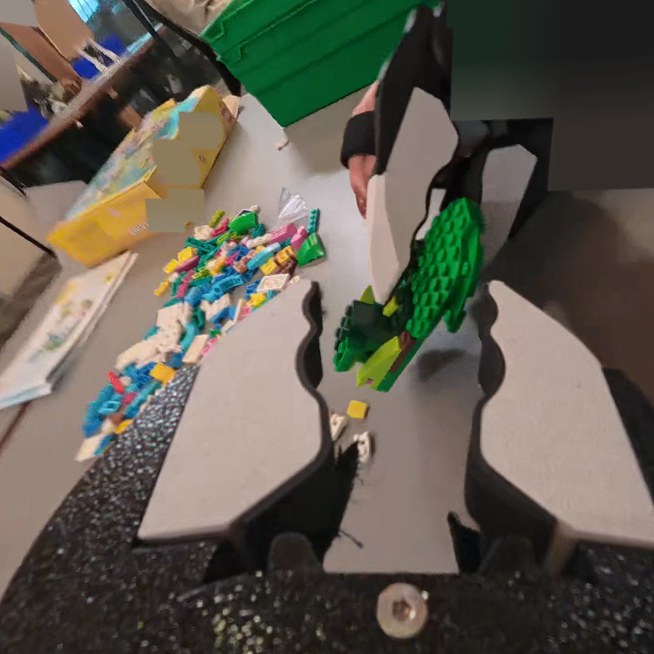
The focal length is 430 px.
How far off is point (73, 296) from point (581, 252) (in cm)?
60.5

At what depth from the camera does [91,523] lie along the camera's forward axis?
0.228 ft

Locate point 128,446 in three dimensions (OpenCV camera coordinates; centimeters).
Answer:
(-3.3, 2.0, 8.1)

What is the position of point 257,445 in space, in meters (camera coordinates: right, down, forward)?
(-0.011, 0.020, 0.077)

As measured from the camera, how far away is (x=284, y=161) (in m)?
0.500

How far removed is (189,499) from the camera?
0.071m

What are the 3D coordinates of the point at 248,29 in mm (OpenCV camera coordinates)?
(-81, -323, 470)

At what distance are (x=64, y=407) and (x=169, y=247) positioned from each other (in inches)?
7.94

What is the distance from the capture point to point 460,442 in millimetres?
187

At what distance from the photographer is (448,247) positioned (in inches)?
6.11

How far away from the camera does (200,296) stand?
39.8 centimetres

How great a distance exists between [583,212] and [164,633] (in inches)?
9.84

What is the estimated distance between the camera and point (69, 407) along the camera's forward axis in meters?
0.434

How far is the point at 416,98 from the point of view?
6.79 inches

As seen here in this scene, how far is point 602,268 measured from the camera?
0.190 meters
